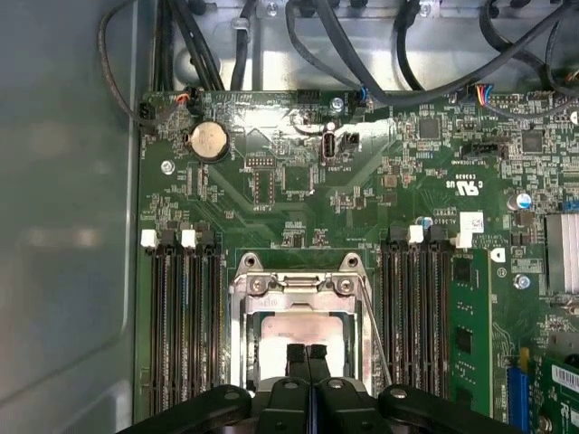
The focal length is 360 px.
What depth would a depth sensor at the camera report for the spot at pixel <246, 316> (mm)? Write numbers in words.
Answer:
One hundred ninety millimetres
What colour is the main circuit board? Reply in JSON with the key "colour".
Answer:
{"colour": "green"}
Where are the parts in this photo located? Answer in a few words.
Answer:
Inside an open metal computer case
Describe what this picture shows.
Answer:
A black gripper reaches over the metal-framed processor socket of a computer motherboard, with memory slots on either side and dark cables running across the top.
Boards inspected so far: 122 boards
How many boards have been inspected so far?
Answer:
So far, 122 boards have been inspected.
Which is the far one, pixel <236, 416> or pixel <344, 132>?
Answer:
Pixel <344, 132>
Tell me the distance between the camera and the coin battery at pixel <209, 139>. Use mm. Write numbers in words.
Answer:
One hundred ninety-five millimetres
